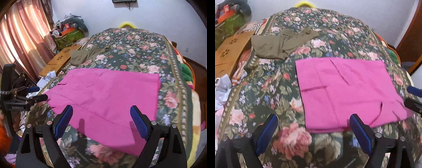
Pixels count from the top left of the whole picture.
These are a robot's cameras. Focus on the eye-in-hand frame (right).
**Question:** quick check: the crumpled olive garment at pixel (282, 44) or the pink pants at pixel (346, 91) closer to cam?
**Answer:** Measured from the camera, the closer of the crumpled olive garment at pixel (282, 44) and the pink pants at pixel (346, 91) is the pink pants.

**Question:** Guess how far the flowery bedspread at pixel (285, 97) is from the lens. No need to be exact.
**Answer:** The flowery bedspread at pixel (285, 97) appears at a camera distance of 178 millimetres.

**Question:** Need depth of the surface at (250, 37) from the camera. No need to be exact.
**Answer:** The distance between the lens and the surface at (250, 37) is 485 millimetres.

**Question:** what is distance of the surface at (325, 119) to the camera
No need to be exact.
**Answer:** The distance from the camera to the surface at (325, 119) comes out to 130 millimetres.

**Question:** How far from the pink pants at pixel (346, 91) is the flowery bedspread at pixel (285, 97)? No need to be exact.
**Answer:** The actual distance between the flowery bedspread at pixel (285, 97) and the pink pants at pixel (346, 91) is close to 116 millimetres.

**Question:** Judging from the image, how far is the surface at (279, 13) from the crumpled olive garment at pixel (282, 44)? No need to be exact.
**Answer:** The actual distance between the surface at (279, 13) and the crumpled olive garment at pixel (282, 44) is close to 389 millimetres.

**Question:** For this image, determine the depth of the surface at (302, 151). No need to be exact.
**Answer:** The surface at (302, 151) appears at a camera distance of 108 millimetres.

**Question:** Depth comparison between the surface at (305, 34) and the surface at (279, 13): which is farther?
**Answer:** When the surface at (305, 34) and the surface at (279, 13) are compared by camera distance, the farther is the surface at (279, 13).

